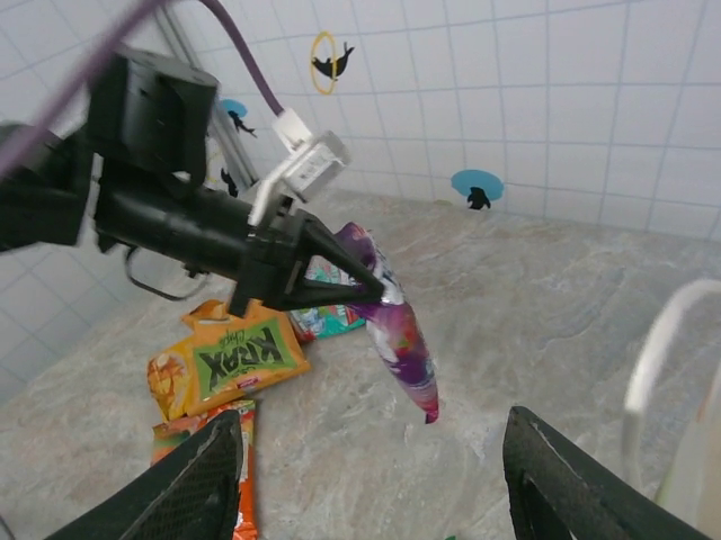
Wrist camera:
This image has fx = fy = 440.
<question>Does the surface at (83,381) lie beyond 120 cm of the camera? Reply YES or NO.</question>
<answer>NO</answer>
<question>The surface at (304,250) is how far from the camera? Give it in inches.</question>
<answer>11.9 in from the camera.</answer>
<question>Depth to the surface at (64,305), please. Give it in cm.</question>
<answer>Looks like 79.5 cm.</answer>
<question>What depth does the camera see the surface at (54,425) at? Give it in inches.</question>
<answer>I'd estimate 24.8 in.</answer>
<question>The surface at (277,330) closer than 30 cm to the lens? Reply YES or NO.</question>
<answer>NO</answer>
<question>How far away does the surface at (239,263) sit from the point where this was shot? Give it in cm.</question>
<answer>I'd say 30.0 cm.</answer>
